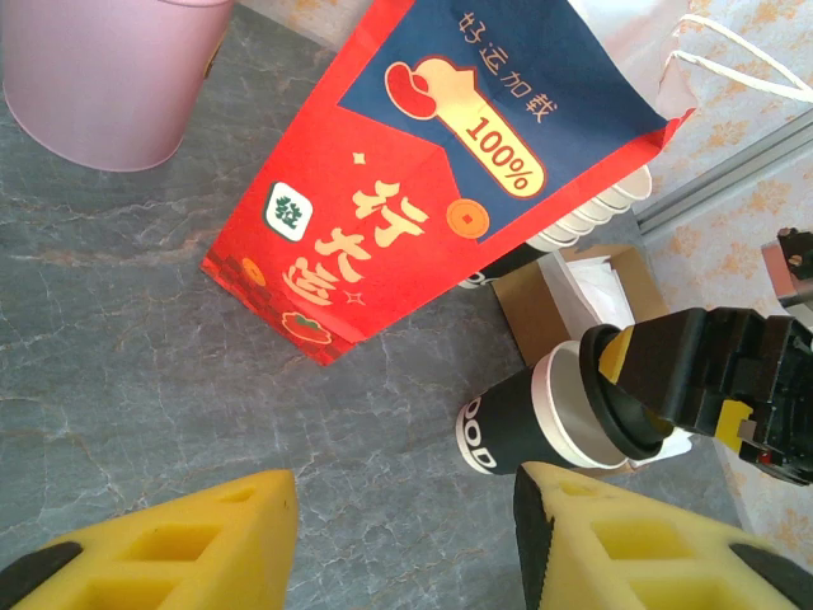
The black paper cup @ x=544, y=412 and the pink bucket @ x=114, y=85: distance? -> 31.5 centimeters
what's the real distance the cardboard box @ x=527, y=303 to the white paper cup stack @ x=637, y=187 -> 14.5 centimeters
